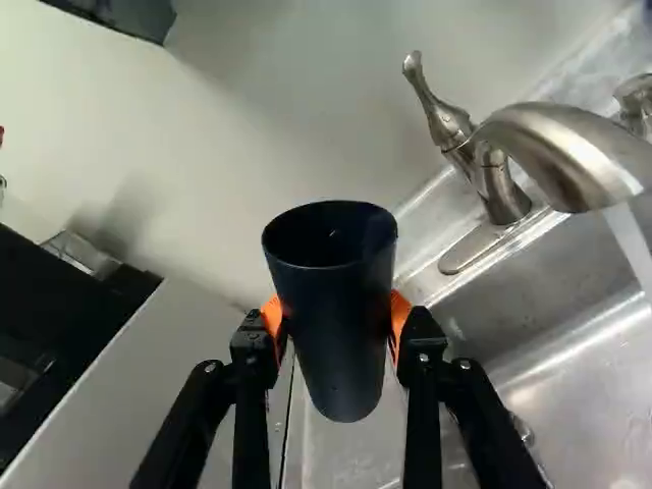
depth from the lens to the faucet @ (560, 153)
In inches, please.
5.4 inches, roughly.
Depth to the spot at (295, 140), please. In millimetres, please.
405 millimetres.
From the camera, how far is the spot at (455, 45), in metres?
0.345 metres from the camera.
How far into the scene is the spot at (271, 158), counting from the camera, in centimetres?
41.8 centimetres from the camera.
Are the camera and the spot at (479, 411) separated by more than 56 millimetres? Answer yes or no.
yes
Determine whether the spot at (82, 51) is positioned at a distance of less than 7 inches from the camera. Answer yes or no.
no
